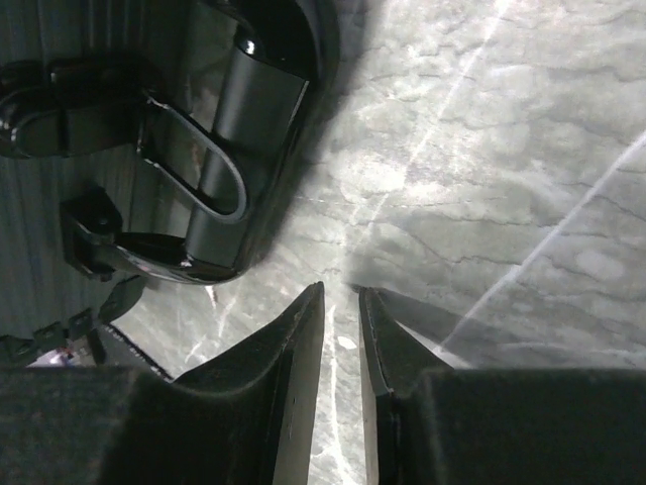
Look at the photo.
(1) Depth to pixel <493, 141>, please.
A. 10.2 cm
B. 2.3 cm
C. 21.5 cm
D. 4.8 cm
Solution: A.
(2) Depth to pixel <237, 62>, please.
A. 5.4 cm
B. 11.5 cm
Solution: B.
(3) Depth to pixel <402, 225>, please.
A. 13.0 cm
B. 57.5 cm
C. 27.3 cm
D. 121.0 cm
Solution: A.
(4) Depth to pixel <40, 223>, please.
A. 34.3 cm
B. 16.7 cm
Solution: B.
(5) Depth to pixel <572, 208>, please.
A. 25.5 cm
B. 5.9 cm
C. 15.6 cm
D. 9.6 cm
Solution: D.
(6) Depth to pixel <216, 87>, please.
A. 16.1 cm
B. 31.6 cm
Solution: A.
